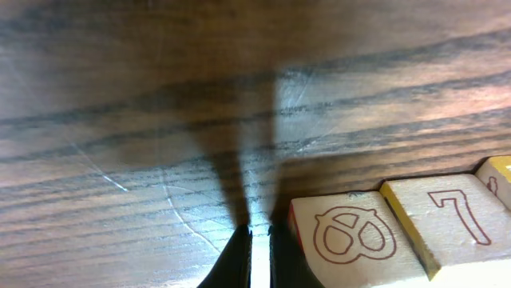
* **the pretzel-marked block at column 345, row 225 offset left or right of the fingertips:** Right: 27 mm.
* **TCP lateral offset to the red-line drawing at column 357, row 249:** Right: 29 mm.
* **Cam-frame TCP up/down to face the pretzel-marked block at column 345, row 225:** Up.
